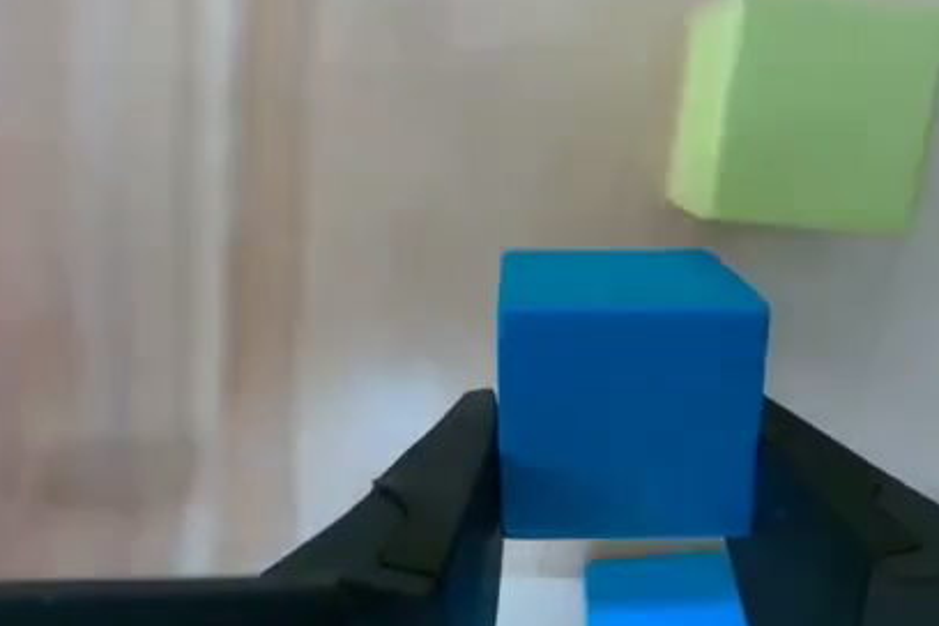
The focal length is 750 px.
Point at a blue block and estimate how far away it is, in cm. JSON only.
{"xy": [631, 325], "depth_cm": 8.2}
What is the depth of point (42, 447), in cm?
13.9
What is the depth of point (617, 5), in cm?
12.5
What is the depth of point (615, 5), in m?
0.125
